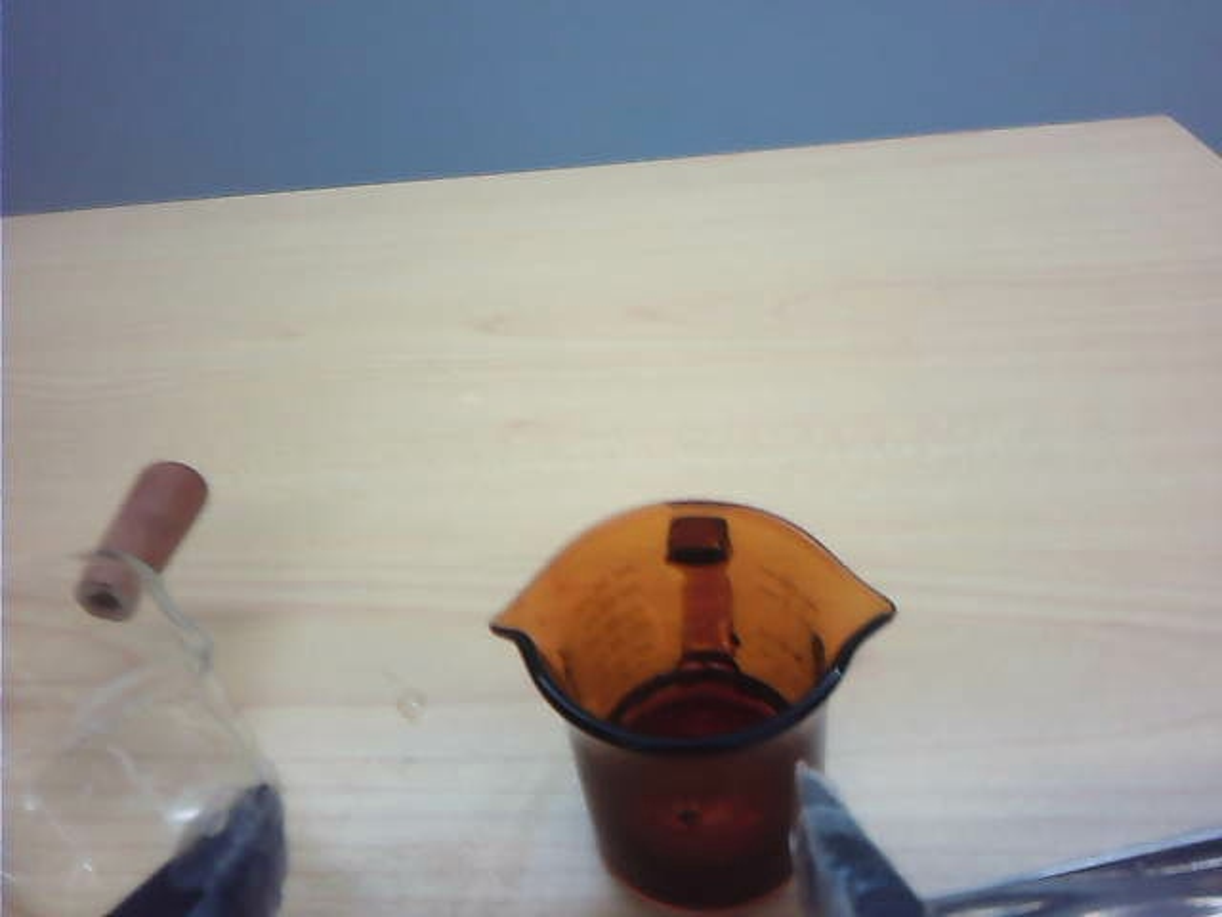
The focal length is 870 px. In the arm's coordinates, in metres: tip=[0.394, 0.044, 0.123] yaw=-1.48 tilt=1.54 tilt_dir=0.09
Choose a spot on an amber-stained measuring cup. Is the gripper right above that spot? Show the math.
Amber-stained measuring cup: at (690, 635)
Going straight down, the gripper lands: below the image
Gap right in the image ≈ 0.016 m
Gap up in the image ≈ 0.078 m
Image right, in the arm's axes = (cos(yaw), sin(yaw)) = (cos(-1.48), sin(-1.48)) = (0.091, -0.996)
Image up, in the arm's axes = (-sin(yaw), cos(yaw)) = (0.996, 0.091)
Move = gap right × image right + gap up × image up = 0.016 × (0.091, -0.996) + 0.078 × (0.996, 0.091) = (0.079, -0.009) m
New position = tip + move = (0.394, 0.044) + (0.079, -0.009) = (0.473, 0.035) m
Length of the move = √(0.079² + (-0.009)²) = 0.080 m
Lined up (within 0.02 m)? 0.080 ≥ 0.02, so no
